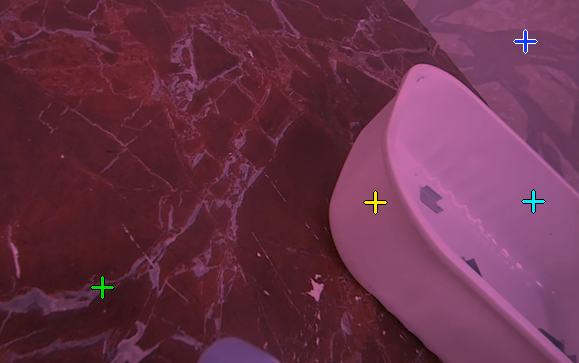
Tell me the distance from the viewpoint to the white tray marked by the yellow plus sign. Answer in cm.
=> Roughly 20.6 centimeters from the viewpoint.
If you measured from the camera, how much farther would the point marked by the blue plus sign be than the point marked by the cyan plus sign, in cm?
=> Estimated 22.7 centimeters.
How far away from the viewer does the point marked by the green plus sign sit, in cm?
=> 15.3 centimeters.
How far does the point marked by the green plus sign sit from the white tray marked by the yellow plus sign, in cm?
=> My estimate is 13.3 centimeters.
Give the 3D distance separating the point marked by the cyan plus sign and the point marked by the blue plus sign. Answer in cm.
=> Approximately 31.3 centimeters.
